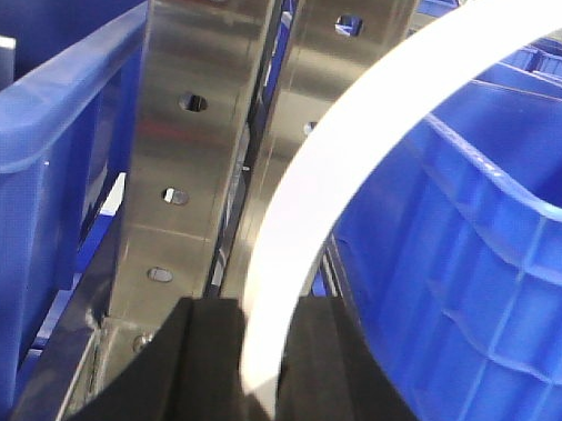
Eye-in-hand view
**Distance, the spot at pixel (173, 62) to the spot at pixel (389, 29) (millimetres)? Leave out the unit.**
90

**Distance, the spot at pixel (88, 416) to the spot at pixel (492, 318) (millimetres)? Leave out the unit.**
202

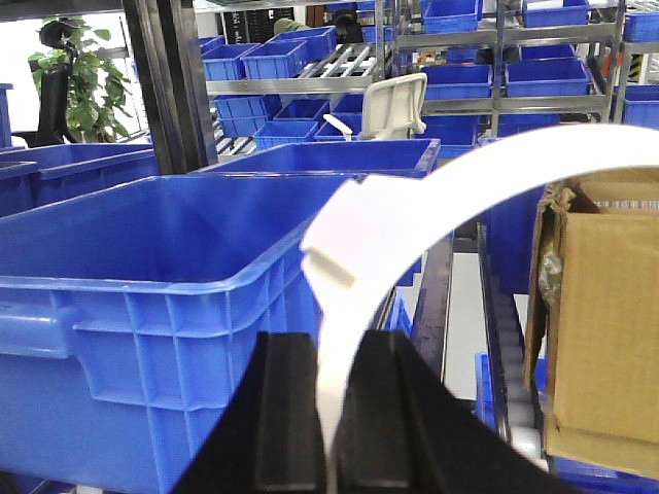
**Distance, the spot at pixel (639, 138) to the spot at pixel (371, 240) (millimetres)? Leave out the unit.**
55

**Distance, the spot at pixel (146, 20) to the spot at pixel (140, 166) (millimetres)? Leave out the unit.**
267

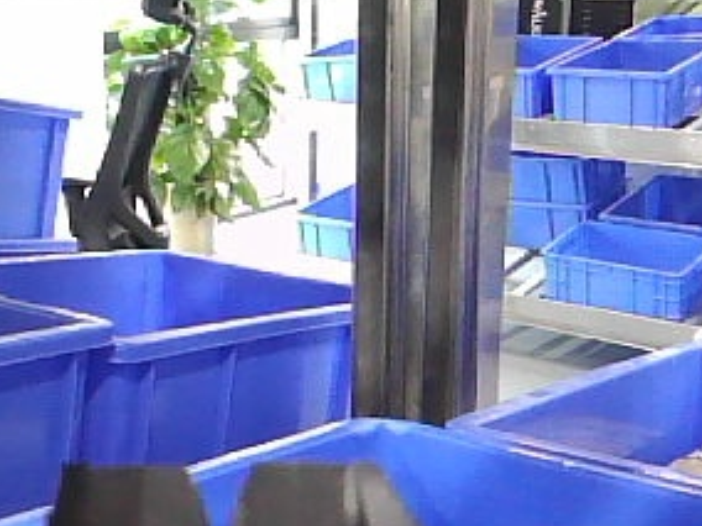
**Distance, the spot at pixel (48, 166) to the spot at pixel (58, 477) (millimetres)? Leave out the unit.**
537

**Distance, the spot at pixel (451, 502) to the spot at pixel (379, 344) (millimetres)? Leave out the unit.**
248

